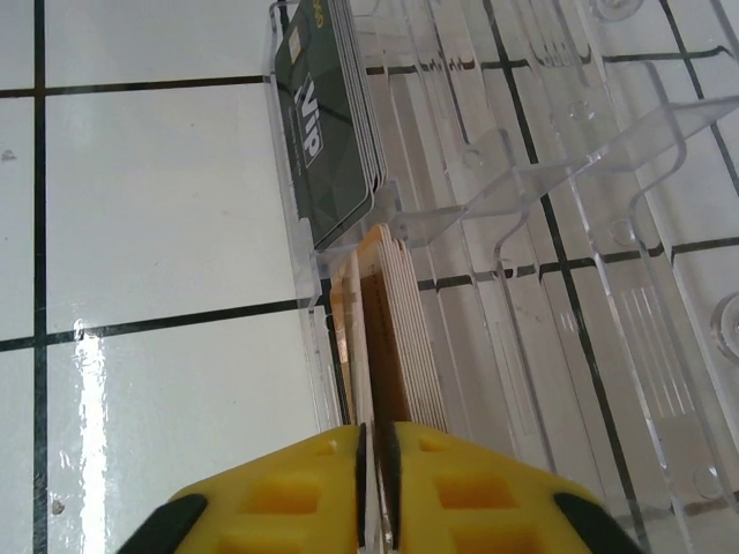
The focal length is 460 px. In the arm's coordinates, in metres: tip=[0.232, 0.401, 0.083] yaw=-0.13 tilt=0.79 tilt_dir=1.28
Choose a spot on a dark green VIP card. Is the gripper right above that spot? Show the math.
Dark green VIP card: at (329, 150)
Spot straight below the gripper: (345, 442)
Offset right in the image ≈ -0.010 m
Offset up in the image ≈ 0.089 m
Image right, in the arm's axes = (cos(yaw), sin(yaw)) = (cos(-0.13), sin(-0.13)) = (0.992, -0.130)
Image up, in the arm's axes = (-sin(yaw), cos(yaw)) = (0.130, 0.992)
Move = offset right × image right + offset up × image up = -0.010 × (0.992, -0.130) + 0.089 × (0.130, 0.992) = (0.002, 0.090) m
Goal = tip + move = (0.232, 0.401) + (0.002, 0.090) = (0.234, 0.491) m
Distance to move = √(0.002² + 0.090²) = 0.090 m
Lined up (within 0.02 m)? 0.090 ≥ 0.02, so no
